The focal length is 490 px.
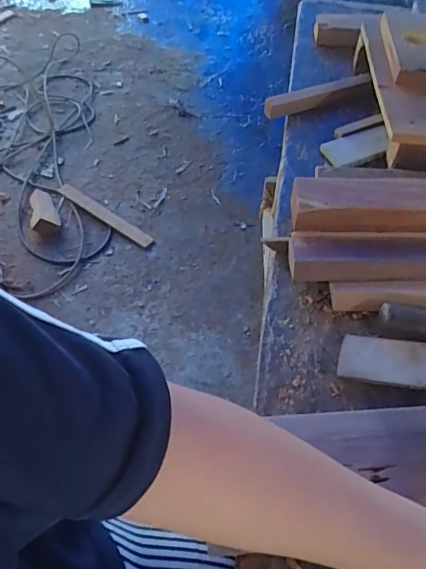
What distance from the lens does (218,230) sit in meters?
1.511

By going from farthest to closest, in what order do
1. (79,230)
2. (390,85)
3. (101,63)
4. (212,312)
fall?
(101,63) → (79,230) → (212,312) → (390,85)

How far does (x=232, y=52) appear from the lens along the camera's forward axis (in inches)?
88.51

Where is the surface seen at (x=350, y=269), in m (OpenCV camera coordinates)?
(0.150, -0.016, 0.518)

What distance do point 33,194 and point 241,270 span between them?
2.280 feet

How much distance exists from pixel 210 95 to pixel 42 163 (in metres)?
0.755

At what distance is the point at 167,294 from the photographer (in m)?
1.383

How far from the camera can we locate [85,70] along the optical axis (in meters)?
1.994

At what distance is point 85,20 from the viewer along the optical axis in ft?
7.662

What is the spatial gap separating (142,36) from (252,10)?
2.008 feet

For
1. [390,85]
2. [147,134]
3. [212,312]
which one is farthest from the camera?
[147,134]

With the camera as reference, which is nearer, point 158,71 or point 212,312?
point 212,312

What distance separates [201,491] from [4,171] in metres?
1.607

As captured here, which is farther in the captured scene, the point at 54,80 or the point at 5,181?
the point at 54,80

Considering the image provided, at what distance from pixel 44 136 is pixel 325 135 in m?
1.315

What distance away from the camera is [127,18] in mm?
2384

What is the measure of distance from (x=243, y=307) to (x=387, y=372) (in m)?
0.858

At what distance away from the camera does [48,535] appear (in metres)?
0.406

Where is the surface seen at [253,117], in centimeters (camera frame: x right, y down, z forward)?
(16.2, -65.2, 189.6)

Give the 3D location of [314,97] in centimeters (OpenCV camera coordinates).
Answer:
(15.1, -27.7, 71.2)

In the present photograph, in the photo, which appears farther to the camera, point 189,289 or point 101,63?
point 101,63

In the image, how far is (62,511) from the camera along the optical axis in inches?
9.31

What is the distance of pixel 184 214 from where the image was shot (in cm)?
155.4
